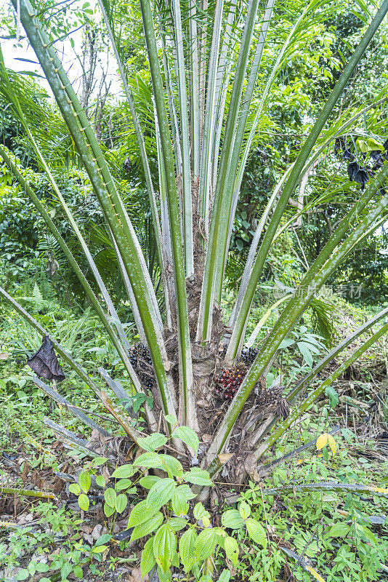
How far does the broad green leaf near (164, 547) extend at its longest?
approx. 0.5 feet

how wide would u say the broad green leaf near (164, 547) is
approx. 0.2 feet

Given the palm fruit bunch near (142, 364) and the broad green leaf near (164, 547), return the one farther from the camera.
the palm fruit bunch

